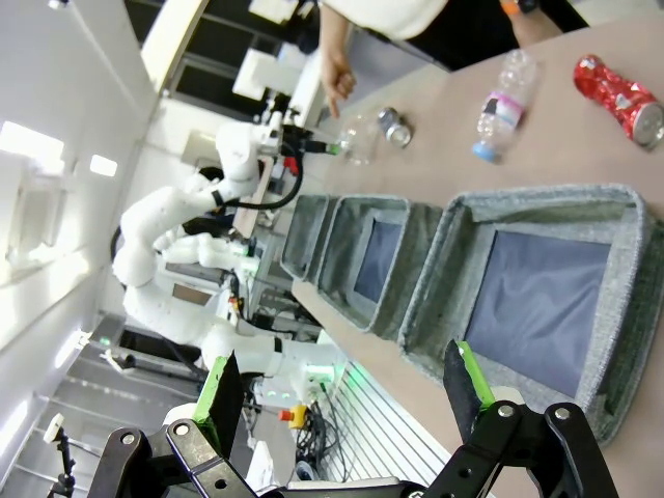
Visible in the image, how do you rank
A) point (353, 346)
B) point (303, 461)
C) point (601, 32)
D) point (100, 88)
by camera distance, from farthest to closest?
1. point (100, 88)
2. point (303, 461)
3. point (353, 346)
4. point (601, 32)

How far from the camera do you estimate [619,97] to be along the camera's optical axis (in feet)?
0.900

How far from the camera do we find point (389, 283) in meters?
0.547

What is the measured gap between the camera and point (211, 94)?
5.718 meters

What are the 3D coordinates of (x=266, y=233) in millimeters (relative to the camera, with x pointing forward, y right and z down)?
(2788, -472, -184)

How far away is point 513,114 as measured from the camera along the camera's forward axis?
0.446 m

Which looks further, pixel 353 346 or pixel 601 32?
pixel 353 346

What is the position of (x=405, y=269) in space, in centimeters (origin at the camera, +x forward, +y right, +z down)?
(55.3, 11.2, 1.6)

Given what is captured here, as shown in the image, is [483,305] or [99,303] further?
[99,303]

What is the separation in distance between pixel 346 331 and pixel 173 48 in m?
6.329

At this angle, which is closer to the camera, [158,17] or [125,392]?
[125,392]

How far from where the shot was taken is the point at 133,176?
5.436 m

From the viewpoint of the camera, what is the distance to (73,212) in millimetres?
3334

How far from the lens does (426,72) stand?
2.716 metres

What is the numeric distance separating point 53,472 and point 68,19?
3.722 m

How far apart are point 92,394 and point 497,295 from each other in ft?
14.671

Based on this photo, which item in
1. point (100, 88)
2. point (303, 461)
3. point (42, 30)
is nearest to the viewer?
point (303, 461)

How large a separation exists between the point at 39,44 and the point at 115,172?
10.526 ft

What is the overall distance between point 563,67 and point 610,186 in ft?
0.860

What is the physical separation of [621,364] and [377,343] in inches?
17.94

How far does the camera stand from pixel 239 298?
8.613ft

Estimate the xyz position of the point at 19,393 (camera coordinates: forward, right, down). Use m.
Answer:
(2.389, -2.769, 1.204)

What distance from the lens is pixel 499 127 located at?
18.03 inches
